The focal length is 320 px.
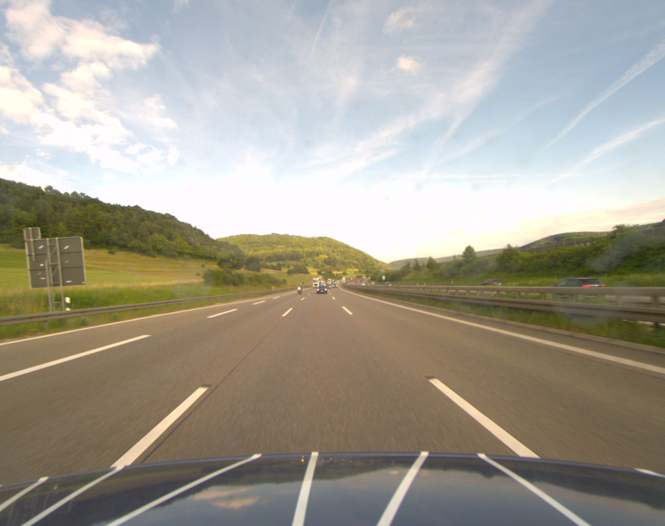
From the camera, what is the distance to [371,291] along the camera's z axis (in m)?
45.2

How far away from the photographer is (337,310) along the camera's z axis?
20.1m

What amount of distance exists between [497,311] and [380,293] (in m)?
24.4

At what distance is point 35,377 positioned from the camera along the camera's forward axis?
5.91 metres

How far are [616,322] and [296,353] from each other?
24.9 ft

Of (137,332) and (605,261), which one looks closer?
(137,332)

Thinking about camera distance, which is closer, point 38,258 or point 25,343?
point 25,343

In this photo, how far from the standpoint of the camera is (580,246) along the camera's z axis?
192 feet

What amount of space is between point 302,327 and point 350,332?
7.57ft

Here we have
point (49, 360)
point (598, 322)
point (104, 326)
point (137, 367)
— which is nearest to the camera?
point (137, 367)

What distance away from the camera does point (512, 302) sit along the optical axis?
1288cm

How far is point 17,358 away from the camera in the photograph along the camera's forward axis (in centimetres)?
759

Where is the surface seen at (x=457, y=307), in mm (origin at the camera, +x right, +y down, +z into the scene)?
(6130, 2251, 16411)

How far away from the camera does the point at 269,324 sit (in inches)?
543

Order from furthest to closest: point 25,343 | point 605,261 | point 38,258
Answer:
point 605,261 → point 38,258 → point 25,343

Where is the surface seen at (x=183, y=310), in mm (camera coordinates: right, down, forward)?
(-11104, 3550, 23224)

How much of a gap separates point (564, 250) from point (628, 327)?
60270 millimetres

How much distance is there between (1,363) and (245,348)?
5.69 meters

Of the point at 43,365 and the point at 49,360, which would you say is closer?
the point at 43,365

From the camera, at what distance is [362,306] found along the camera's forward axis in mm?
23604

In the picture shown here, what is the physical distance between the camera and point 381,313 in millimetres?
17279

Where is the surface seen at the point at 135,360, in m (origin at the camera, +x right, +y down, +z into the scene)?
(-4.70, 2.31, 7.26)

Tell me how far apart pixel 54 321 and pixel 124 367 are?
8707mm
